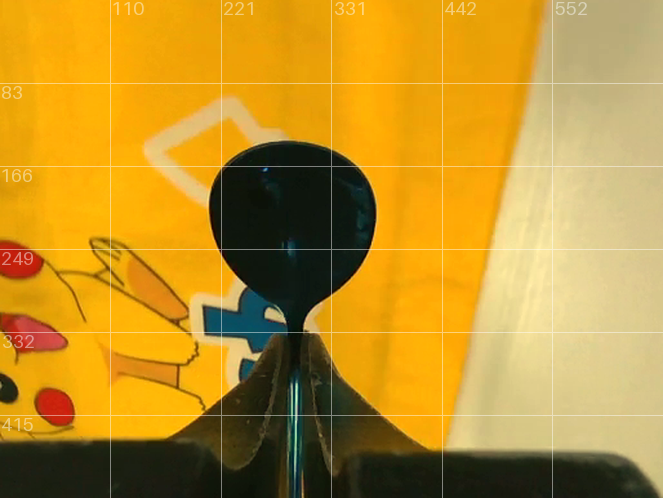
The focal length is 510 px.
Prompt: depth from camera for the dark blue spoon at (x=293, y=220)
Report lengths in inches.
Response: 5.1 inches

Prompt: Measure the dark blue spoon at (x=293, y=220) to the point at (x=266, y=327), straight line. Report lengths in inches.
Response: 7.6 inches

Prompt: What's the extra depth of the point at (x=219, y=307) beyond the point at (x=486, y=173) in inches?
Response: 2.0 inches

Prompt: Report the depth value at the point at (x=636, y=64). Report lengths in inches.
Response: 9.3 inches

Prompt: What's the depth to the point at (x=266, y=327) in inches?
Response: 12.2 inches

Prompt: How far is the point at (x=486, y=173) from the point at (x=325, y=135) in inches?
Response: 3.3 inches

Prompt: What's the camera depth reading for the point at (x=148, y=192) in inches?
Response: 11.6 inches

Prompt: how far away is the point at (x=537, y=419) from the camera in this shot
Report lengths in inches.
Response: 11.8 inches

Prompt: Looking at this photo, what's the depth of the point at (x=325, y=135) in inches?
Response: 10.6 inches

